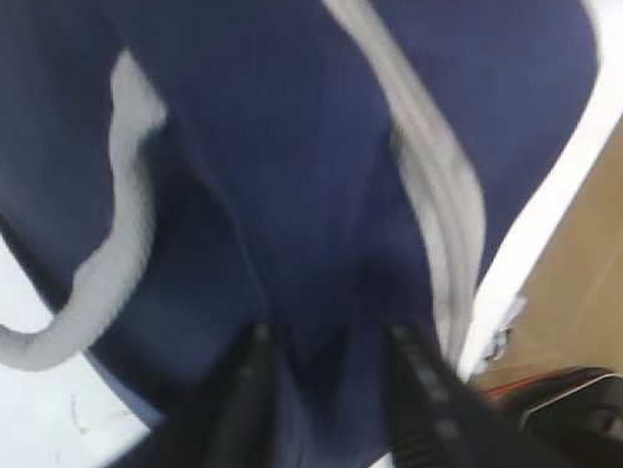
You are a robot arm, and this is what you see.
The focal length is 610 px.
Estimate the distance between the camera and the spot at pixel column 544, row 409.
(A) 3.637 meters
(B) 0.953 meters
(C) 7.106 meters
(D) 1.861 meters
B
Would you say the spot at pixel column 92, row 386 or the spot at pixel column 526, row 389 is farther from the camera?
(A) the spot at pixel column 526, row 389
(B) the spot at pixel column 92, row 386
A
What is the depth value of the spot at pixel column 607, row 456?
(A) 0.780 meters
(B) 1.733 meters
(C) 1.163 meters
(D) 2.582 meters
A
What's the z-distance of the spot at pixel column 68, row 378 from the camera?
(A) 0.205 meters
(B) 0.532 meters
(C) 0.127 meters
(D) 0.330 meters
D
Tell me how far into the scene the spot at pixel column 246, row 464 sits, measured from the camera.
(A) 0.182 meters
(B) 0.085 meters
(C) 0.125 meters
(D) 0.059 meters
B
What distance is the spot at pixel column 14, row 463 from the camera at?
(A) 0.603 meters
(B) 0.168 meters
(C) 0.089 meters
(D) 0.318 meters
D
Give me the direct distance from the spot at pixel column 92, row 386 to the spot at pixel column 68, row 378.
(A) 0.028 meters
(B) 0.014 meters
B
